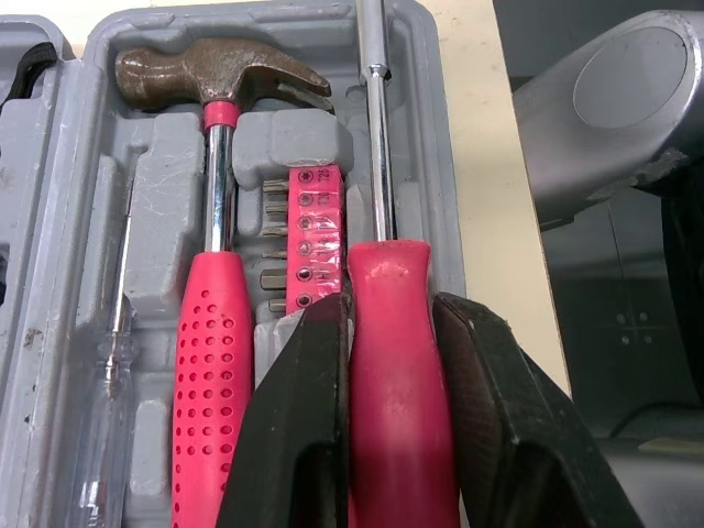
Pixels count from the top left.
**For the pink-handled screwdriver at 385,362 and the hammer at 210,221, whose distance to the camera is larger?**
the hammer

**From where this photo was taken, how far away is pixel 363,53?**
approximately 12.4cm

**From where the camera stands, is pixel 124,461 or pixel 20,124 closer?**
pixel 124,461

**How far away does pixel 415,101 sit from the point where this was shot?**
approximately 14.1cm

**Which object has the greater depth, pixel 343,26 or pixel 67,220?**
pixel 343,26

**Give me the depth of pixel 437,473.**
approximately 7.0cm

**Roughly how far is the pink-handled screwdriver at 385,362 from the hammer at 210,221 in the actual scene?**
approximately 7.7cm

